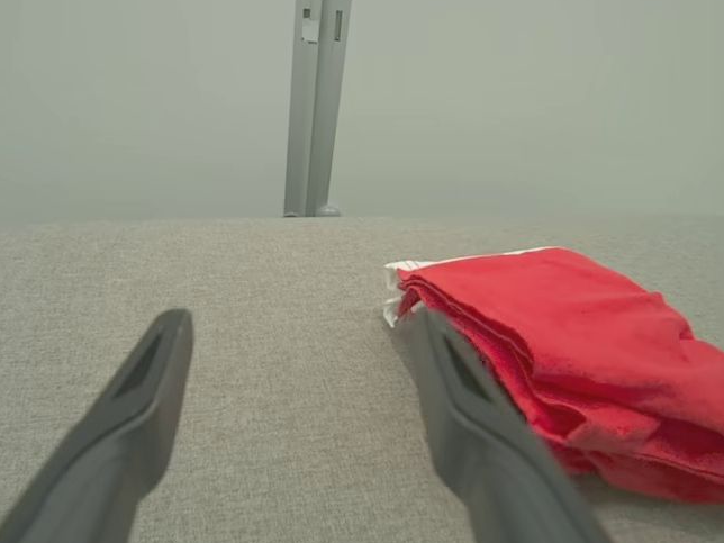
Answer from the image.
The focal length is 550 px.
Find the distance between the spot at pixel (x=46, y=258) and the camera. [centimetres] 35.2
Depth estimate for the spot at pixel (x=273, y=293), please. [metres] 0.341
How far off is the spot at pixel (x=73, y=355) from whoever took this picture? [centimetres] 26.5
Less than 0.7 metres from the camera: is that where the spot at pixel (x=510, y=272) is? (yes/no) Yes
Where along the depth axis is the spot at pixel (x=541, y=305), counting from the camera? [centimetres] 26.1
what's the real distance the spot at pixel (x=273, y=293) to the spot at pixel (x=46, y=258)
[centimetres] 16.3
